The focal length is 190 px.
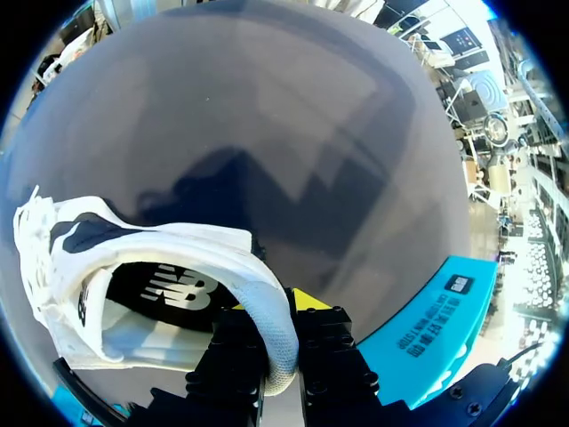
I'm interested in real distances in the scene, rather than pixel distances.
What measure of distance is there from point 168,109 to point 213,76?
0.064 m

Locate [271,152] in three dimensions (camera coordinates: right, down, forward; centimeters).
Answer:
(-1.2, -6.5, 18.0)

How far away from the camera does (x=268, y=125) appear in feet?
0.587

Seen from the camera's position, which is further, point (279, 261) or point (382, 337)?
point (382, 337)

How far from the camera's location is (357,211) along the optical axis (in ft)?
0.697

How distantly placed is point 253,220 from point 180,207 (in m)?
0.071

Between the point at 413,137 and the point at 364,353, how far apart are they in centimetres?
36.6

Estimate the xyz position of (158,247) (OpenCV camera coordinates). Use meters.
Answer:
(-0.055, 0.013, 0.069)

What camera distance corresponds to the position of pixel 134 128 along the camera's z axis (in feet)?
0.440

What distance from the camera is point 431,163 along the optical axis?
0.912 ft

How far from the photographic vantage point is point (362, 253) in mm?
215

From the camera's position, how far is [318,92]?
0.198 meters

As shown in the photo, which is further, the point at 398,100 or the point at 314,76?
the point at 398,100

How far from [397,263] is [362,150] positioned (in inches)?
6.77

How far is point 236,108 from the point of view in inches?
6.62

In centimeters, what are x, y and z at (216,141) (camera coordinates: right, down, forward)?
(-6.4, -7.3, 16.3)

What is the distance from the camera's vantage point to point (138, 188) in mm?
140

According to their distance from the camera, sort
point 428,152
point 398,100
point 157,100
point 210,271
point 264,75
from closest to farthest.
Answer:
point 210,271 → point 157,100 → point 264,75 → point 398,100 → point 428,152

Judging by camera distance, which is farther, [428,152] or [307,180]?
[428,152]

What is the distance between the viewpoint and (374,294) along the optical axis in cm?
22.5

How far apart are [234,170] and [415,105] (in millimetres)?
396

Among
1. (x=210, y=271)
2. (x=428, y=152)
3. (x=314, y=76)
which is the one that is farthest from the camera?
(x=428, y=152)

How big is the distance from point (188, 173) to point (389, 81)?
381mm
